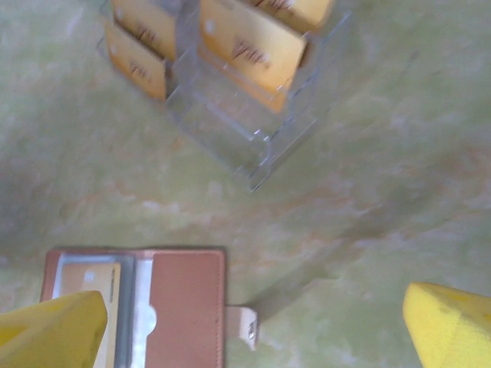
wrist-cam fingertip alignment to the sleeved golden-tan card at 143,67 (millimeters; use signs: + is left and down): [91, -57]
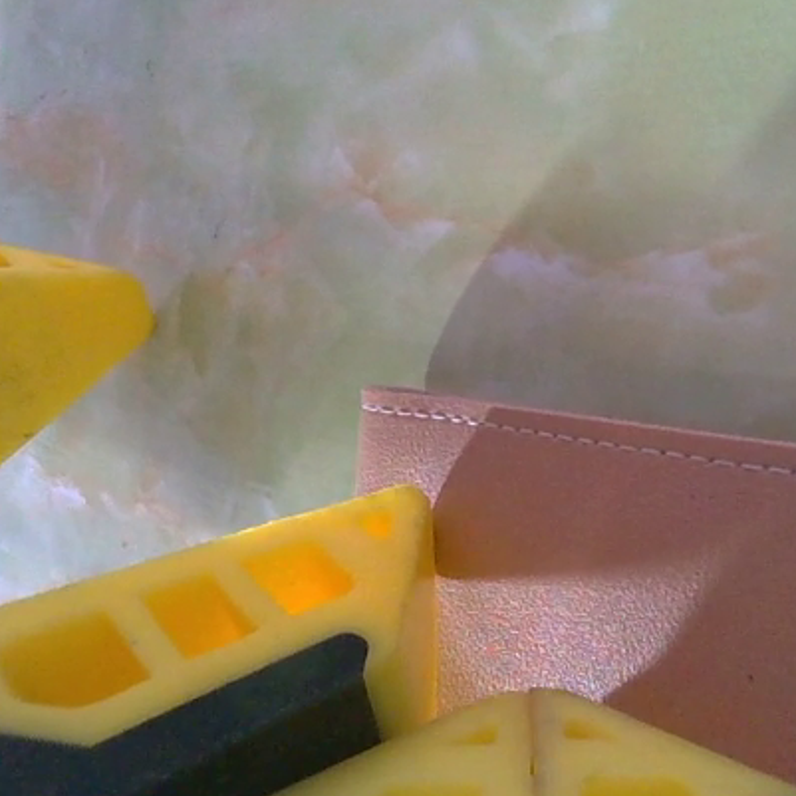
wrist-cam fingertip alignment to the card holder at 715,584 (millimeters; use signs: + is left and down): [-21, -18]
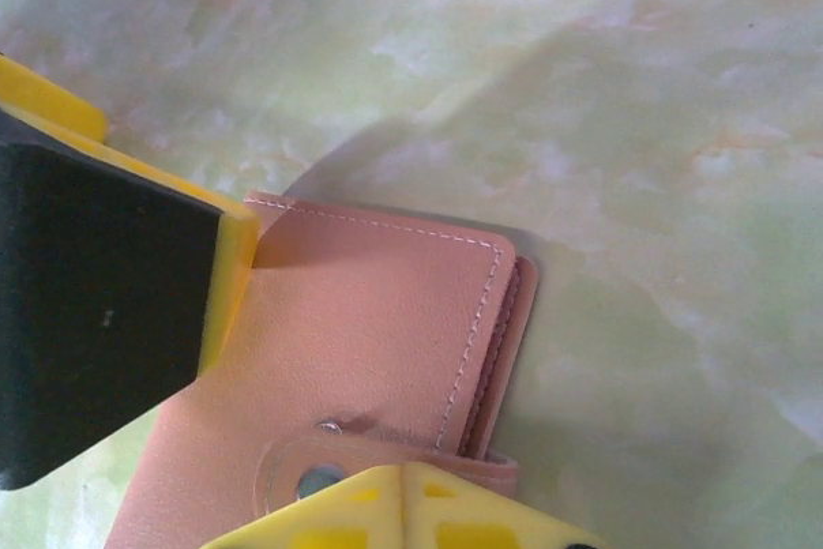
wrist-cam fingertip alignment to the wallet (millimeters; count left and down as positive): [6, -10]
